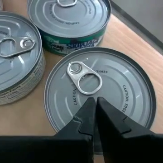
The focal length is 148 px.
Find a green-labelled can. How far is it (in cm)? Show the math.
Position in the image: (69, 22)
Edge pixels: (38, 28), (105, 28)
Span in the image = 105 - 38 = 67 px
Physical span: about 6.3 cm
Depth = focal length * physical span / span in the image = 148 * 6.3 / 67 = 13.9 cm
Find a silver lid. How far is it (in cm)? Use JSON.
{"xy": [111, 82], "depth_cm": 12.1}
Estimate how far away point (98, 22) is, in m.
0.144
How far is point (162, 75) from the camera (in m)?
0.159
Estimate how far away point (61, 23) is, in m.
0.139
